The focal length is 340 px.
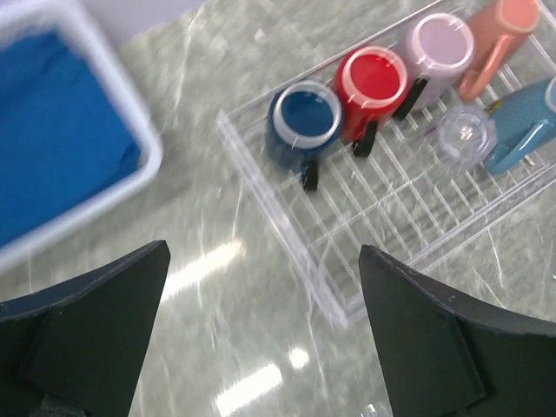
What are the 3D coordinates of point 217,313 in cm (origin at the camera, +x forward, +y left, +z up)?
(45.6, 7.9, -13.8)

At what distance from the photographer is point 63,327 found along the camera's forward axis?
7.7cm

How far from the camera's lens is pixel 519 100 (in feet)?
1.30

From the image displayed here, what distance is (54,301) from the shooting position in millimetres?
82

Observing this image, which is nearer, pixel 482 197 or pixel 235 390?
pixel 235 390

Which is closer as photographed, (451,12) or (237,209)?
(237,209)

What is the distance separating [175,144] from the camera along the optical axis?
1.603 feet

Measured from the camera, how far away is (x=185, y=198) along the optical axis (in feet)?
1.57

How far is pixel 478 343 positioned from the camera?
0.06 m

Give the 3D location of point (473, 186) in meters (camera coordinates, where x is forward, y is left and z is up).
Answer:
(0.504, -0.293, 0.036)

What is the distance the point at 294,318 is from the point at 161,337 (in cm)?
17.9

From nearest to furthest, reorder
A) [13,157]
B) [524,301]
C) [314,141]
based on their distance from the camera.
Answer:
[314,141], [13,157], [524,301]

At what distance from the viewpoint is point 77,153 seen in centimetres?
43.4

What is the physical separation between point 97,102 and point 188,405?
411mm

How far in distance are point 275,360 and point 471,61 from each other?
0.44 m

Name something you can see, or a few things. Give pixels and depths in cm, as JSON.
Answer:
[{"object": "light blue mug", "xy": [530, 122], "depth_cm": 38.7}]

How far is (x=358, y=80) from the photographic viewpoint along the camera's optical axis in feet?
1.24

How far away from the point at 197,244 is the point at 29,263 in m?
0.22
